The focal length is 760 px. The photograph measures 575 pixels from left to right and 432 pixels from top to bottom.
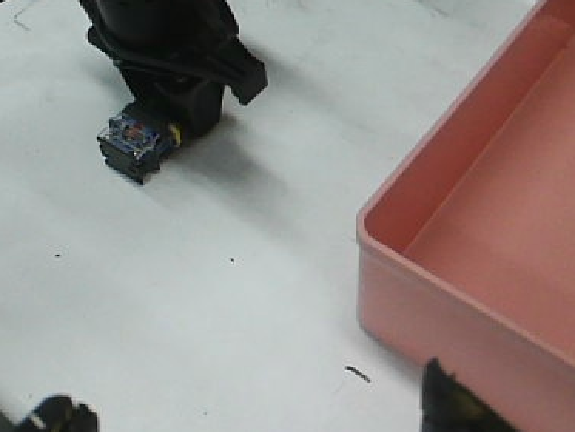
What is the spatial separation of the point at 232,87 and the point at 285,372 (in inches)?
6.34

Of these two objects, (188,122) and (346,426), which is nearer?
(346,426)

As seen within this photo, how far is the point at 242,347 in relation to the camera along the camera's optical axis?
42.6 centimetres

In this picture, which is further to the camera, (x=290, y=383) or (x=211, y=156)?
(x=211, y=156)

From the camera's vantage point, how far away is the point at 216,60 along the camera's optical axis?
1.372ft

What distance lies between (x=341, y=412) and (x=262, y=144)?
0.19 m

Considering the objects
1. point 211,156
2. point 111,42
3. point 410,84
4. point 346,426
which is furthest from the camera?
point 410,84

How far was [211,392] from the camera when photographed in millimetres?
410

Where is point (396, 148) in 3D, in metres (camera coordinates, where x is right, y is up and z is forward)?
(0.072, 0.044, 0.509)

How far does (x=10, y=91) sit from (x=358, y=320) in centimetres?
28.9

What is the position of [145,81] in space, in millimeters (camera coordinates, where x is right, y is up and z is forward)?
(-87, 82, 462)

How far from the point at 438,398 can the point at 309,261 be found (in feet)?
1.16

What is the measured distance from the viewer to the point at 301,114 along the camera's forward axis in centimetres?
52.4

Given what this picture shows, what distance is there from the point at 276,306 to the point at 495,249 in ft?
0.45

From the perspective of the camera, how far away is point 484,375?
0.38m

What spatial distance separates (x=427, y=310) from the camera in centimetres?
36.3

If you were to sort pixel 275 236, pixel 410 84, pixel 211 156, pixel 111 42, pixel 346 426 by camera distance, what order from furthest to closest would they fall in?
1. pixel 410 84
2. pixel 211 156
3. pixel 275 236
4. pixel 111 42
5. pixel 346 426

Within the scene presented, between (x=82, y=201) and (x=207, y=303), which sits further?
(x=82, y=201)

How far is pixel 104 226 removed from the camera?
1.526 ft

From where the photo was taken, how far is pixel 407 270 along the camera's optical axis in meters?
0.35

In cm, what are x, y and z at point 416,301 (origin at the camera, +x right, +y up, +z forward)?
(6.1, -4.0, 36.2)

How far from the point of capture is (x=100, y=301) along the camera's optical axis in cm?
43.7

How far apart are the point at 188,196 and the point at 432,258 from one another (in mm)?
155
